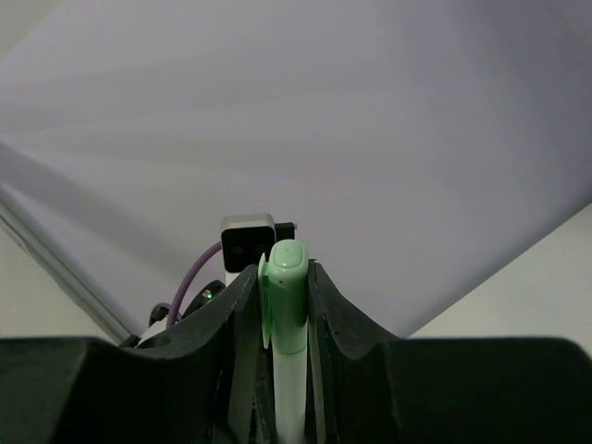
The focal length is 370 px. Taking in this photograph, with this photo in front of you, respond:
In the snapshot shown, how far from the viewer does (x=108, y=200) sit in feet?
2.281

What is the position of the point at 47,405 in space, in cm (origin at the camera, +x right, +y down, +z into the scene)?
(-2.1, 1.5, 3.1)

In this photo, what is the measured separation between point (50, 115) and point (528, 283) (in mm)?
897

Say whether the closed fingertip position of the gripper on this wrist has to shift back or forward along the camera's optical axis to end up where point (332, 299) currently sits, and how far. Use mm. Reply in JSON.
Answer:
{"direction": "back", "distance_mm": 46}

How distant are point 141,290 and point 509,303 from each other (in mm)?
691

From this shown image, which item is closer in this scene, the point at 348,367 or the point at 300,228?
the point at 348,367

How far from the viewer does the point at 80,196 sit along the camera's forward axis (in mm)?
692

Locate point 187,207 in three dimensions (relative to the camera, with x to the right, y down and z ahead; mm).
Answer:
(-212, -33, 702)

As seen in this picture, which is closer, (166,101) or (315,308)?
(315,308)

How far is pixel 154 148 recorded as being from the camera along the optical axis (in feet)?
2.205

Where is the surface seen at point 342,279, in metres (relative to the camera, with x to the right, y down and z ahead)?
(0.091, 0.112, 0.746)

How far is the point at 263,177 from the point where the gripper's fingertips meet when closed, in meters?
0.556

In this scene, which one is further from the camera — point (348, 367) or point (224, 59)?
point (224, 59)

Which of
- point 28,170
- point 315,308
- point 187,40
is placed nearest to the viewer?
point 315,308

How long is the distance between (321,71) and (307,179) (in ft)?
0.640

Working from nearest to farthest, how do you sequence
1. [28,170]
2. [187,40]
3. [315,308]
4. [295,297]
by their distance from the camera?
[315,308], [295,297], [187,40], [28,170]

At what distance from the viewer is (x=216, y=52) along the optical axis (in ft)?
2.083

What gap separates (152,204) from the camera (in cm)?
69.9

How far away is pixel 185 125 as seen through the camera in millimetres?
664

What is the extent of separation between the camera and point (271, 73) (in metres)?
0.647

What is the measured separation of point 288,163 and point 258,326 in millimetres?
569

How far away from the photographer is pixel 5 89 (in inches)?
25.25

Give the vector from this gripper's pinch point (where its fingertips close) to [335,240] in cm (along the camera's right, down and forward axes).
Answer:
(7.9, 1.3, 57.8)

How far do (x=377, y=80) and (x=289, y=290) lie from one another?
0.618 meters

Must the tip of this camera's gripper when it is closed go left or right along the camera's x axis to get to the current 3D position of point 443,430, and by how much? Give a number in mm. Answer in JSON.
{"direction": "right", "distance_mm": 17}

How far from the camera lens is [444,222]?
71.8 cm

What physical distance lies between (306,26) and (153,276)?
1.819 feet
